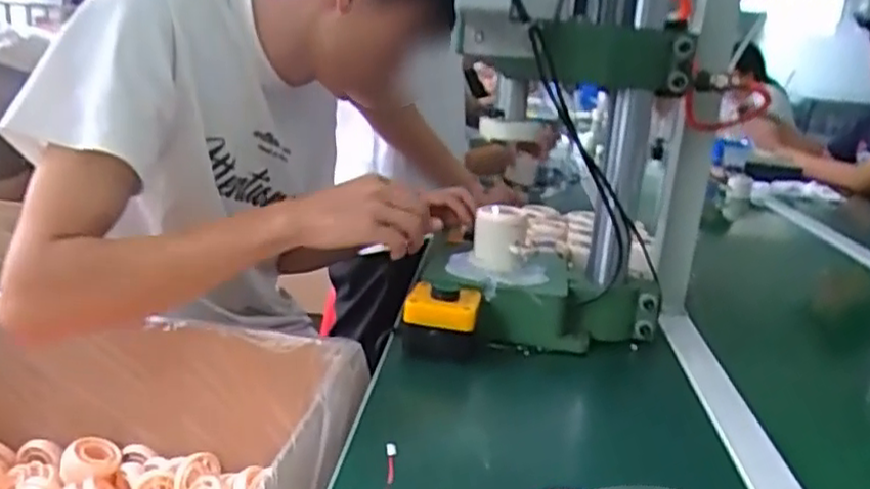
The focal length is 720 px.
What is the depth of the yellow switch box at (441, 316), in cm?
71.1
